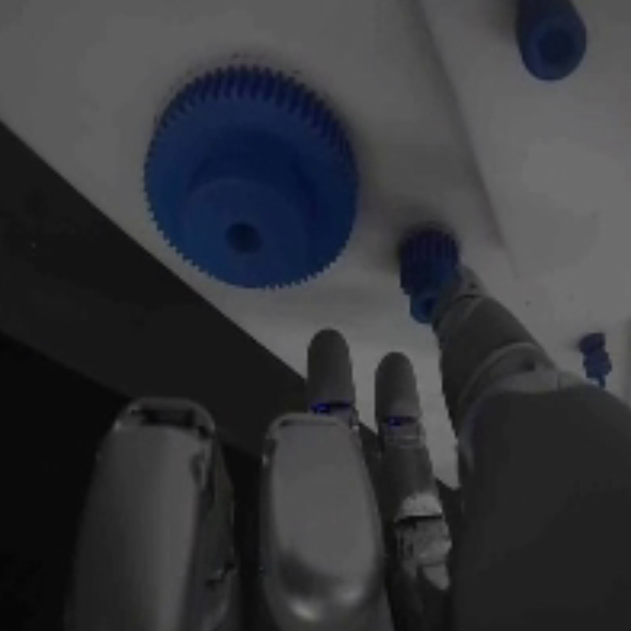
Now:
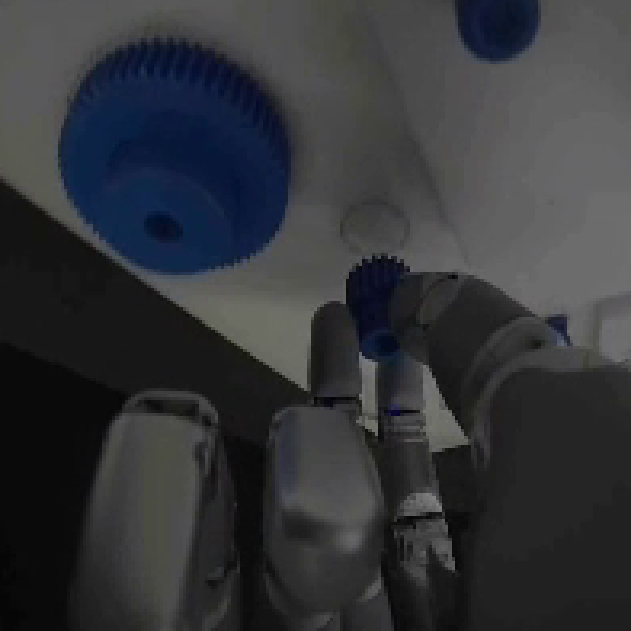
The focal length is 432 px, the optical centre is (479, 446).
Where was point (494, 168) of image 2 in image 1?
[543, 184]
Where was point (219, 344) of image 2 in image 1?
[274, 368]
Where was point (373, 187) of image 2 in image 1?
[430, 208]
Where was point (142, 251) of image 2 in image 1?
[220, 263]
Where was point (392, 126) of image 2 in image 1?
[450, 150]
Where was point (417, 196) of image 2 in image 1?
[471, 217]
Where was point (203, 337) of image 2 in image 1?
[259, 361]
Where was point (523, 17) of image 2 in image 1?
[572, 44]
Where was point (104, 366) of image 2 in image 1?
[159, 391]
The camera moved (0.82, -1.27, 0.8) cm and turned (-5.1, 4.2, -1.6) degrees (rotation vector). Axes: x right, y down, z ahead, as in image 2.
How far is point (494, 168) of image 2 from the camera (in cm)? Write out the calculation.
Match in image 1: (543, 184)
Lens distortion: too large to triangulate
Estimated depth ≈ 10.3 cm
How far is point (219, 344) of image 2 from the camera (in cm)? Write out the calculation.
Match in image 1: (274, 368)
Lens distortion: too large to triangulate
Estimated depth ≈ 18.1 cm
